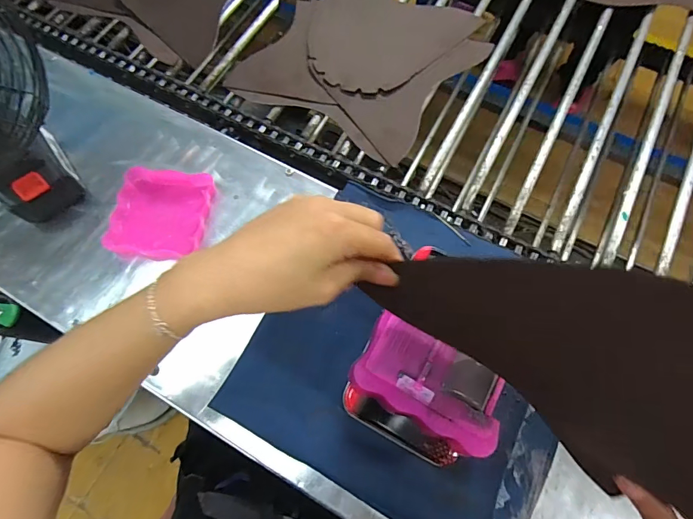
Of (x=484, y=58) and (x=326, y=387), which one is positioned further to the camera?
(x=484, y=58)

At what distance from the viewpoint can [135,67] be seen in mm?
574

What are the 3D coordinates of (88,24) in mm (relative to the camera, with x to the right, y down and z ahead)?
(-404, -367, 607)

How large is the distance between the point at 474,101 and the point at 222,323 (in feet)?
1.911

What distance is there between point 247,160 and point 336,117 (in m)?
0.136

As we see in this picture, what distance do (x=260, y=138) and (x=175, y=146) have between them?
109mm

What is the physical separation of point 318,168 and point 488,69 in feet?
0.944

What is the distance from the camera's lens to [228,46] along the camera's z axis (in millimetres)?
590

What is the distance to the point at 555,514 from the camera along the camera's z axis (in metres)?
0.390

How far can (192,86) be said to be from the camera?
56.3 centimetres

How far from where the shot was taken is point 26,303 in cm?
42.9

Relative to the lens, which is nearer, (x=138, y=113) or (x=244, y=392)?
(x=244, y=392)

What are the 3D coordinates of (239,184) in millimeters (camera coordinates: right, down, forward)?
(-134, -94, 497)

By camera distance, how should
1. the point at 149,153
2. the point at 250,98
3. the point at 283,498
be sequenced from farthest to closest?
the point at 250,98 → the point at 149,153 → the point at 283,498

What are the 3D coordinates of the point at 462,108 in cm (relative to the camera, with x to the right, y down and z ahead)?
(15.6, -20.6, 56.0)

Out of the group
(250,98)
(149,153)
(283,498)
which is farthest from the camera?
(250,98)

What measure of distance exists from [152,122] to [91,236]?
166 mm

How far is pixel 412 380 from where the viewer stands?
29.6 centimetres

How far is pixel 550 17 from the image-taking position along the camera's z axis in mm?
624

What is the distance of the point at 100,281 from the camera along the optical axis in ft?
1.466

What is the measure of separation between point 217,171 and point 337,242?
32.4 centimetres

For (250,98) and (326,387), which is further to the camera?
(250,98)

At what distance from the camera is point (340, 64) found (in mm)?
579
